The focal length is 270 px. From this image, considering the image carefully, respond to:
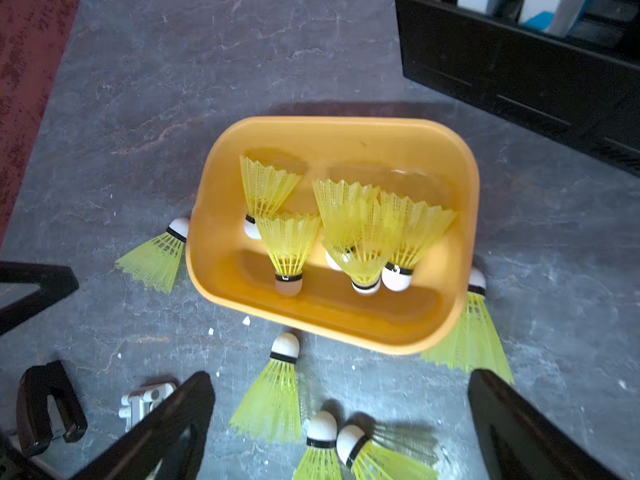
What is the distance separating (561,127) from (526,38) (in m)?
0.082

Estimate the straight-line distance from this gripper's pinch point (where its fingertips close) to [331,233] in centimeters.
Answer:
15.6

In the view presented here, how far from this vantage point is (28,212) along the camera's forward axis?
1.616 feet

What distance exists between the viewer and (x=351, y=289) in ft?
0.870

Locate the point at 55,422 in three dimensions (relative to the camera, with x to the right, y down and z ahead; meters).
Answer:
(-0.322, 0.209, 0.360)

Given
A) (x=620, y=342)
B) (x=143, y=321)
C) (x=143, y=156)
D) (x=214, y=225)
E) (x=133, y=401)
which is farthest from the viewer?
(x=143, y=156)

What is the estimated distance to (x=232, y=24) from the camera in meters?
0.385

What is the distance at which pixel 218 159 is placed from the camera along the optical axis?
278 millimetres

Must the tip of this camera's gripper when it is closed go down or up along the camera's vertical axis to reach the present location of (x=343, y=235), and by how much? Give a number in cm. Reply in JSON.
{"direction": "up", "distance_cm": 5.3}

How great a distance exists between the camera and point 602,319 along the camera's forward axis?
0.193 meters

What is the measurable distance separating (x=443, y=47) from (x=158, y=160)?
1.245ft

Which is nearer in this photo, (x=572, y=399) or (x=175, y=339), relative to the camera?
(x=572, y=399)

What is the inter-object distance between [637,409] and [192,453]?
288 millimetres

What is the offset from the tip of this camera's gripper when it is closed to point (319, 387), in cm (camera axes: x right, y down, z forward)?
(-0.7, 8.6, 17.2)

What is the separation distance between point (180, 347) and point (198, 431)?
0.285 meters

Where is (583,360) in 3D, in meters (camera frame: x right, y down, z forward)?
(0.204, 0.087, 0.194)

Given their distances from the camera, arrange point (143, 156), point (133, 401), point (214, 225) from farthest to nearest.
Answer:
point (143, 156) > point (133, 401) > point (214, 225)

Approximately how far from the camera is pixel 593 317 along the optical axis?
195 millimetres

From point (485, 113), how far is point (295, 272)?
9.15 inches

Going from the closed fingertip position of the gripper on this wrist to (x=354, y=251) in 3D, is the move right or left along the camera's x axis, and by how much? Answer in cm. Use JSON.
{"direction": "right", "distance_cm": 2.4}

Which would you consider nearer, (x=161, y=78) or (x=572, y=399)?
(x=572, y=399)

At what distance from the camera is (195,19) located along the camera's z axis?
1.361 ft

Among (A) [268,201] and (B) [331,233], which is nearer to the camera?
(B) [331,233]

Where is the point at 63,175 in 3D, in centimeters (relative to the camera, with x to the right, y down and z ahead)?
(-41.9, -10.0, 47.4)

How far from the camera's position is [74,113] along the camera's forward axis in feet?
1.611

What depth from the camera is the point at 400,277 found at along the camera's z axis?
0.227 metres

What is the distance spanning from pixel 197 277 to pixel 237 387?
0.412 feet
